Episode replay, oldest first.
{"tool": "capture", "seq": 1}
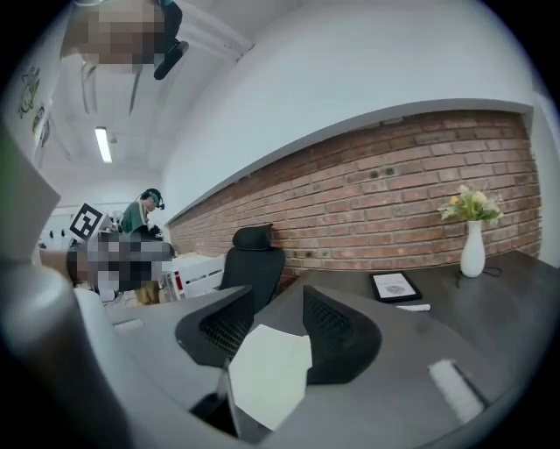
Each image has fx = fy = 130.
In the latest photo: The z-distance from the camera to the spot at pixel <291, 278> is 81 cm.
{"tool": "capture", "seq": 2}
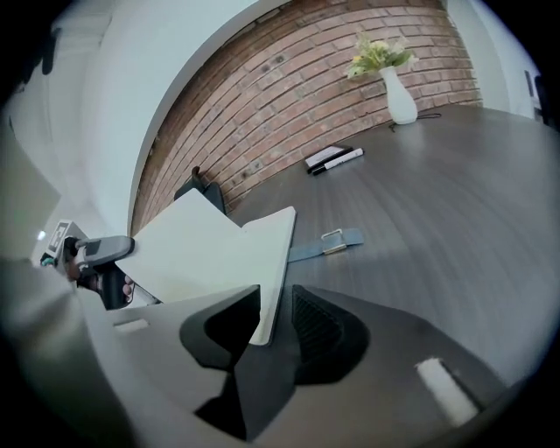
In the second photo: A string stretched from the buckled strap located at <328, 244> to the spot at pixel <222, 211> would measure 57 cm.
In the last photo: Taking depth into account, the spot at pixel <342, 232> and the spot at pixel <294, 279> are 7 cm apart.
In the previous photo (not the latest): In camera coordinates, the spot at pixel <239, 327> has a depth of 8 cm.
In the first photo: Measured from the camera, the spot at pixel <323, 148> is 63 cm away.
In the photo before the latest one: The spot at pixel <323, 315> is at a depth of 8 cm.
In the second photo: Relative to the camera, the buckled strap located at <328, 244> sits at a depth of 14 cm.
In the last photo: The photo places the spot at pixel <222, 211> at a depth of 60 cm.
